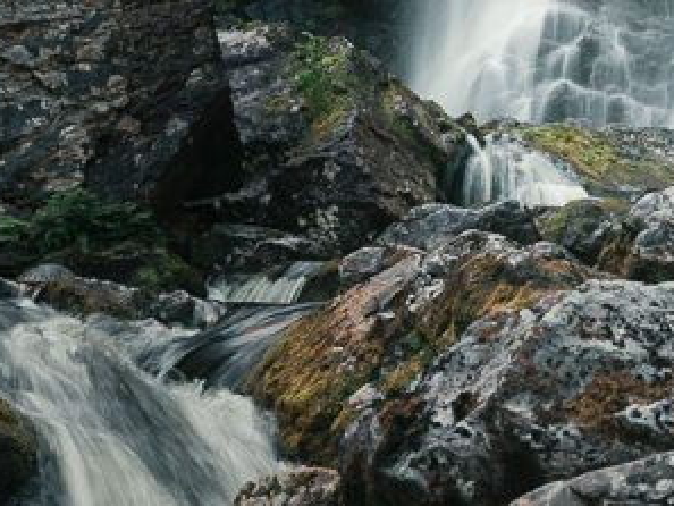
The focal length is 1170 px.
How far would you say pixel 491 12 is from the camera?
89.8ft

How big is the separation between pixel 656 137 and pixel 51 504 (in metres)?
13.8

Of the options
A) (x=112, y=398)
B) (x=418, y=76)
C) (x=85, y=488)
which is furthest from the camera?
(x=418, y=76)

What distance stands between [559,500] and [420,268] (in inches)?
171

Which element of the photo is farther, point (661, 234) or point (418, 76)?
point (418, 76)

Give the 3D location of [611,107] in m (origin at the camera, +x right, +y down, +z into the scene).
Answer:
(5.71, -3.02, 23.88)

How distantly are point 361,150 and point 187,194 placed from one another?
2.06 metres

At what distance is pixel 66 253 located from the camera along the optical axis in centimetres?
1233

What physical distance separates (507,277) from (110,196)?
287 inches

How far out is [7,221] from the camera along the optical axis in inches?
497

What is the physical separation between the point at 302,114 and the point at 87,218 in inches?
127

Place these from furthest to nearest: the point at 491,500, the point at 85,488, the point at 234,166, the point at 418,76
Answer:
the point at 418,76, the point at 234,166, the point at 85,488, the point at 491,500

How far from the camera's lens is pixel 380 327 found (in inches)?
295

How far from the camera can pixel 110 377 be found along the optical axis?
8.53 meters

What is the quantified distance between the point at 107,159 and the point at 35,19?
2085mm

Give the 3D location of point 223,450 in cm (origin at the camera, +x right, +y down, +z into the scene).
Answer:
(-71, 126, 761)

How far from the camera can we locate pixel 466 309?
6557 mm

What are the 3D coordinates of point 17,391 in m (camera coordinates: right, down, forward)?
(-2.11, 0.91, 8.04)

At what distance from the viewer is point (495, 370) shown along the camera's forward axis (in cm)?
472

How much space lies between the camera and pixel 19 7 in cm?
1396

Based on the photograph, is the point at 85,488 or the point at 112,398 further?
the point at 112,398

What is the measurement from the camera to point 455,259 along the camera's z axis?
23.8 feet

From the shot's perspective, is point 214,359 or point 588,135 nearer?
point 214,359
